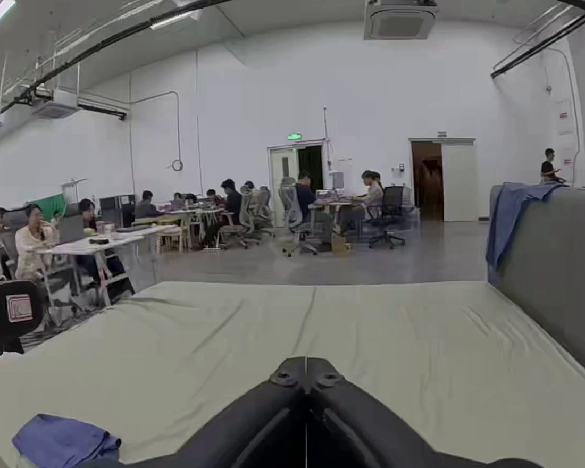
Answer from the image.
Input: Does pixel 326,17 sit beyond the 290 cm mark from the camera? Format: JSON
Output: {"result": true}
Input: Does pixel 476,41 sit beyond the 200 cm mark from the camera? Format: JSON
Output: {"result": true}
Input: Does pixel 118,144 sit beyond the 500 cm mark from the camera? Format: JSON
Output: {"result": true}
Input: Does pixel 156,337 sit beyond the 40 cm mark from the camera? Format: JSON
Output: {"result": true}
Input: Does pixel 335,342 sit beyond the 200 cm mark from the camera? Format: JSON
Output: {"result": false}
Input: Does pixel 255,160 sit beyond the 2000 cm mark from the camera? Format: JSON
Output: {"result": false}
